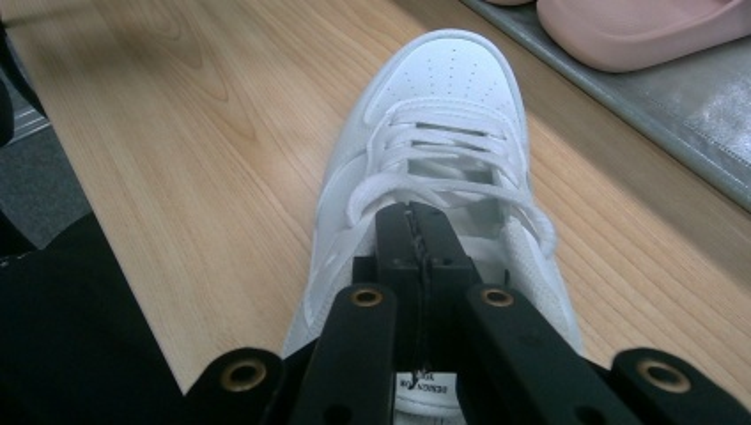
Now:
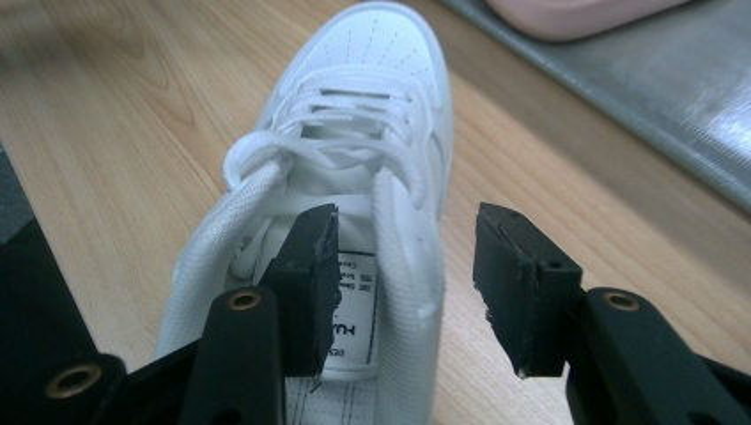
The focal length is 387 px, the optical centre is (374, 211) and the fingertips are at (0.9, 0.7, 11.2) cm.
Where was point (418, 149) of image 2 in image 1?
[525, 192]
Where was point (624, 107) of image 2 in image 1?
[683, 142]
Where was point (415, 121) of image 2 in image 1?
[514, 160]
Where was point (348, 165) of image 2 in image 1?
[460, 205]
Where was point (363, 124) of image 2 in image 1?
[465, 162]
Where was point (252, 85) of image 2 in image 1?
[311, 101]
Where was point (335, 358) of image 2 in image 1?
[434, 394]
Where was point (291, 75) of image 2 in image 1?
[373, 101]
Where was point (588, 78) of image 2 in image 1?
[646, 111]
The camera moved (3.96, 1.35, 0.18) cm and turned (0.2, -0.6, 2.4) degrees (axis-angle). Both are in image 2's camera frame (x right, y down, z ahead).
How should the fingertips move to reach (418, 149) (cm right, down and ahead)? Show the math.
In image 1: (525, 192)
Lens distortion: small
Corrected for the turn = (525, 192) rotated by (-0.2, 0.6, -2.4) degrees = (529, 187)
Parallax in x = 529 - 418 = 111 px
Pixels from centre = 529 - 374 = 155 px
Depth = (focal length · move right - pixels from centre · move ahead) / parallax = (387 · 3.96 - 155 · 0.18) / 111 = (1532.52 - 27.9) / 111 = 1504.62 / 111 = 13.6 cm
Right of the camera = (x - centre x) · depth / focal length = (418 - 374) · 13.6 / 387 = 1.5 cm
Down from the camera = (y - centre y) · depth / focal length = (149 - 211) · 13.6 / 387 = -2.2 cm
From the fingertips = (right, down, depth) - fingertips = (1.5, -2.2, 13.6) - (0.9, 0.7, 11.2) = (0.6, -2.9, 2.4) cm
Between the fingers? no
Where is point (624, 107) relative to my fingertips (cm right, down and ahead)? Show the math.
In image 1: (683, 142)
Lens distortion: small
Corrected for the turn = (683, 142) rotated by (-0.2, 0.6, -2.4) degrees = (686, 130)
Parallax in x = 686 - 624 = 62 px
Pixels from centre = 686 - 374 = 312 px
Depth = (focal length · move right - pixels from centre · move ahead) / parallax = (387 · 3.96 - 312 · 0.18) / 62 = (1532.52 - 56.16) / 62 = 1476.36 / 62 = 23.8 cm
Right of the camera ≈ 15.6 cm
Down from the camera ≈ -6.5 cm
From the fingertips = (right, down, depth) - fingertips = (15.6, -6.5, 23.8) - (0.9, 0.7, 11.2) = (14.7, -7.2, 12.6) cm
Between the fingers? no
